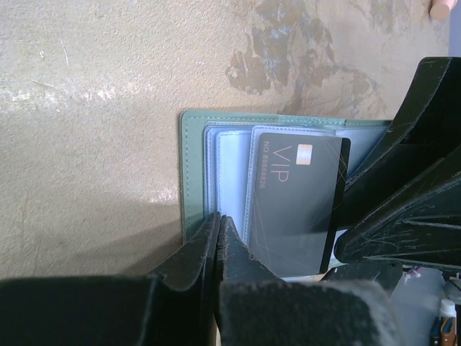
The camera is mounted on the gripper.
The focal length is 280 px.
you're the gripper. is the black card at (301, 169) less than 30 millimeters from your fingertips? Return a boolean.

false

